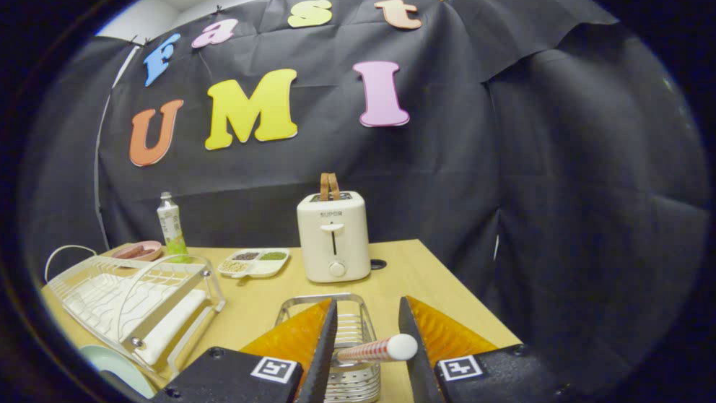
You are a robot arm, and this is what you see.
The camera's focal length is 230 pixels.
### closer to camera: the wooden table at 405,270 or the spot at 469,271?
The wooden table at 405,270.

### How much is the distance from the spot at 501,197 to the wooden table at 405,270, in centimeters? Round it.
About 52 cm.

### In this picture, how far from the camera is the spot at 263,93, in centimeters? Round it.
About 69 cm.

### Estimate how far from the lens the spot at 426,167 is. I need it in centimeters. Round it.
About 75 cm.

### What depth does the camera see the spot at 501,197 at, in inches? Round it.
About 28 in.

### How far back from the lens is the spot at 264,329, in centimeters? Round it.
About 26 cm.

